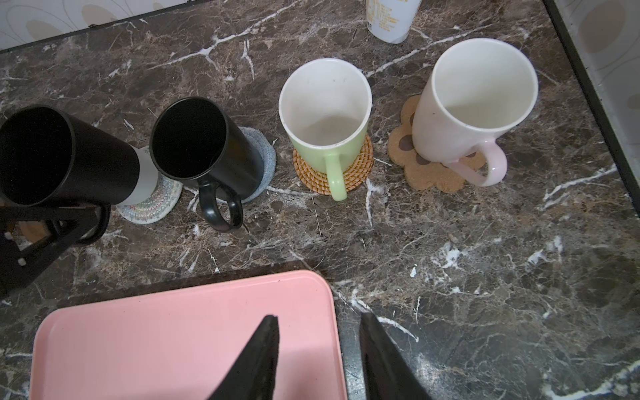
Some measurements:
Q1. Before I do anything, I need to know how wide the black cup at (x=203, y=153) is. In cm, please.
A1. 7.2

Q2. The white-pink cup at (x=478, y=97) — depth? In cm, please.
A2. 23.1

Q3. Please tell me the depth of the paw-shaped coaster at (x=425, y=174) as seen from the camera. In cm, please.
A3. 27.8

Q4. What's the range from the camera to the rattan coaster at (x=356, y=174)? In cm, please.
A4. 29.0

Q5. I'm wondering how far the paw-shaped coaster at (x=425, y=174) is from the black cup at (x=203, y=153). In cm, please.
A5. 28.0

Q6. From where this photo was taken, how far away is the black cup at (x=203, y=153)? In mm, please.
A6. 285

